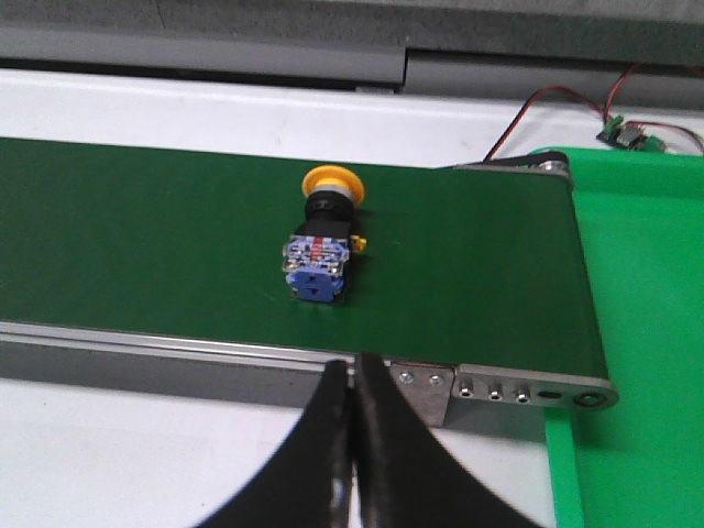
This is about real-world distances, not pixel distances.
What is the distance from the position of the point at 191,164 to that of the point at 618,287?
31.3 cm

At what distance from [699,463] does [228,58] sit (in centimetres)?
49.8

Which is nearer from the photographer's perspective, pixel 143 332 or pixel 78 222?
pixel 143 332

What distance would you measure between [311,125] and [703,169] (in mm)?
326

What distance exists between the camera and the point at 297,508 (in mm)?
63

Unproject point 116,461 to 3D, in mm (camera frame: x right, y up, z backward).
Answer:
(-135, -122, -317)

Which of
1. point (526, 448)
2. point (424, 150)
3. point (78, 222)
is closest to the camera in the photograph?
point (526, 448)

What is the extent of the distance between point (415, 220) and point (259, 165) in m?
0.116

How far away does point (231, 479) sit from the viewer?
31.0 cm

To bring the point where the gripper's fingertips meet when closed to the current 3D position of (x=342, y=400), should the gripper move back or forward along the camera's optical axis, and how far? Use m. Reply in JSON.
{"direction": "back", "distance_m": 0.024}

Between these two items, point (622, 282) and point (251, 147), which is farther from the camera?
point (251, 147)

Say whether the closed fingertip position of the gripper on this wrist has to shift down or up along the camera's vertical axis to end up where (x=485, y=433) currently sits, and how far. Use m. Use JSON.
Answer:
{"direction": "down", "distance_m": 0.076}

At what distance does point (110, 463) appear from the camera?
31.6 cm

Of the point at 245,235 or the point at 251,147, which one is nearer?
the point at 245,235

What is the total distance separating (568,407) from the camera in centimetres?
28.4

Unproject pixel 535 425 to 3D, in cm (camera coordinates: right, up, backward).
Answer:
(11.0, -10.3, -32.3)

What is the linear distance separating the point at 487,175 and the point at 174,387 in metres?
0.245

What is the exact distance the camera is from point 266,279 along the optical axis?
312mm

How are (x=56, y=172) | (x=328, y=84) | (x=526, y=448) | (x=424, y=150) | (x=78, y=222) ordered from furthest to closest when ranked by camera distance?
(x=328, y=84) → (x=424, y=150) → (x=56, y=172) → (x=78, y=222) → (x=526, y=448)

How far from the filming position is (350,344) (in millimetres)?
285

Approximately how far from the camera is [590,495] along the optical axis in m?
0.298

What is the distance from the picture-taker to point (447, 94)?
541 mm

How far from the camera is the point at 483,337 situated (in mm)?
287

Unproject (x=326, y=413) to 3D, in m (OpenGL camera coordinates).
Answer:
(-0.004, -0.026, -0.087)

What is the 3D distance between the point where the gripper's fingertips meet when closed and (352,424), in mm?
28

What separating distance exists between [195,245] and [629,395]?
0.281 metres

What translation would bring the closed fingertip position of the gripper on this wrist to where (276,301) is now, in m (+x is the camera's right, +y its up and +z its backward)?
(-0.043, 0.004, -0.185)
